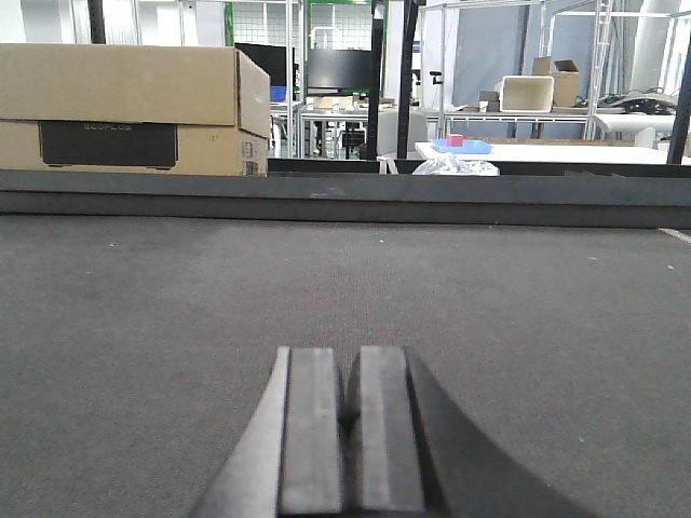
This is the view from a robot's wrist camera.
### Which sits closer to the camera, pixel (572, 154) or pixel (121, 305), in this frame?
Pixel (121, 305)

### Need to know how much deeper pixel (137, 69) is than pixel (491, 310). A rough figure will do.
34 centimetres

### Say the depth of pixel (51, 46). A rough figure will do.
93 centimetres

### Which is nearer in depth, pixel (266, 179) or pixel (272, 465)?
Pixel (272, 465)

